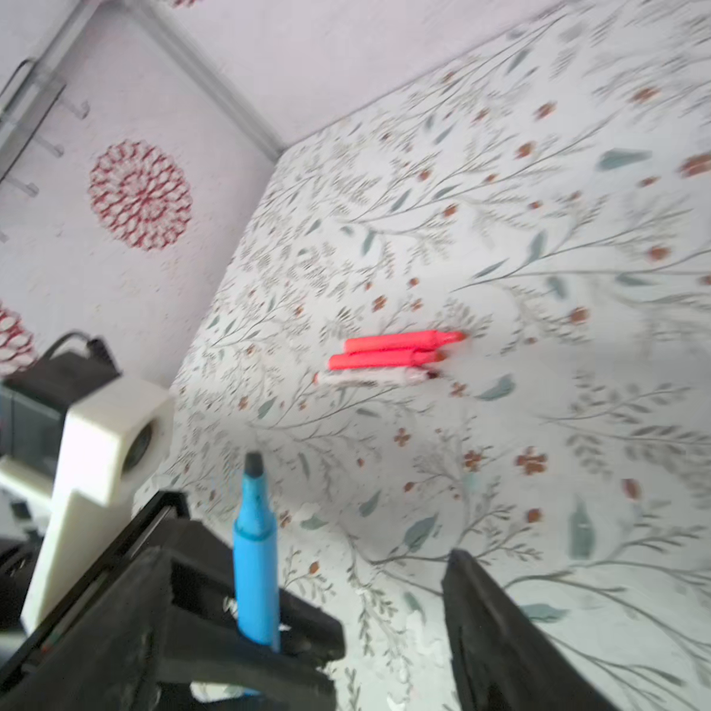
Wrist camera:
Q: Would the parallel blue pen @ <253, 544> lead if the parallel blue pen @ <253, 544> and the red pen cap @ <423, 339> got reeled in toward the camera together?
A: Yes
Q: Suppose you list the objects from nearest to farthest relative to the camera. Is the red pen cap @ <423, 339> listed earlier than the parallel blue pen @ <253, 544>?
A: No
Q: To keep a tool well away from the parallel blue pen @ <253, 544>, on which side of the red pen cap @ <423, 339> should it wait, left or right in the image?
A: Right
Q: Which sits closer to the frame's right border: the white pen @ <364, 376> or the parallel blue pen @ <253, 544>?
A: The white pen
